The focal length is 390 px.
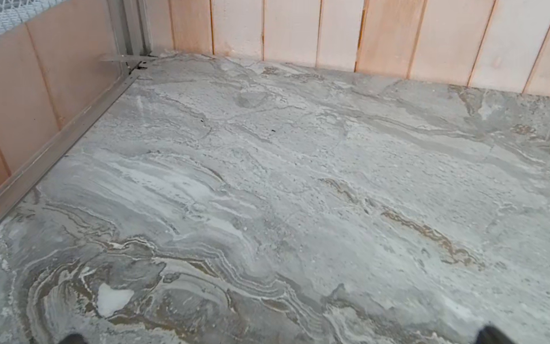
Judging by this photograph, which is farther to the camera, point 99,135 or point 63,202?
point 99,135

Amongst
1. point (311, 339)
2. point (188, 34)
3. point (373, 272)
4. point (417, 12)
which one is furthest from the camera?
point (188, 34)

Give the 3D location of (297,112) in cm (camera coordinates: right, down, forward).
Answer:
(2.2, -5.6, 37.8)

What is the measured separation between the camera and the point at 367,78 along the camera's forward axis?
43.0 cm

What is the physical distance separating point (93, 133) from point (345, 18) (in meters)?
0.298

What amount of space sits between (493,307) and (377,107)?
0.675ft

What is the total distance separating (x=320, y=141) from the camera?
0.347 meters

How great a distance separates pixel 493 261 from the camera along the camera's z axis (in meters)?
0.258

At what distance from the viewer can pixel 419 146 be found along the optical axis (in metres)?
0.345

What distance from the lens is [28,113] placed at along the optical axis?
0.372 metres

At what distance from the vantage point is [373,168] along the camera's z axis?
0.321 m

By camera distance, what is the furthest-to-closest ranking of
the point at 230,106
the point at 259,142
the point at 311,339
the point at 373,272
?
the point at 230,106 → the point at 259,142 → the point at 373,272 → the point at 311,339

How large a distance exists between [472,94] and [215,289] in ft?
1.093

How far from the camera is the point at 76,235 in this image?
268 millimetres

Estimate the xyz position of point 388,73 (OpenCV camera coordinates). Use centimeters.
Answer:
(14.2, -11.7, 47.4)

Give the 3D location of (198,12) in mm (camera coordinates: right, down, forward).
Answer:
(-98, -189, 477)

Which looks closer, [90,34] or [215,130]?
[215,130]

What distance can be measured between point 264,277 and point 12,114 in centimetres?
28.1

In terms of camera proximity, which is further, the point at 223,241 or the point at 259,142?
the point at 259,142

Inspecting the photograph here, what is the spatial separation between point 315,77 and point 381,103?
0.262 feet

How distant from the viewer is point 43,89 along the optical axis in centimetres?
38.2

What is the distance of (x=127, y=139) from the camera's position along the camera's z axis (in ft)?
1.116

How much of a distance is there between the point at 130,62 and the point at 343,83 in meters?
0.245
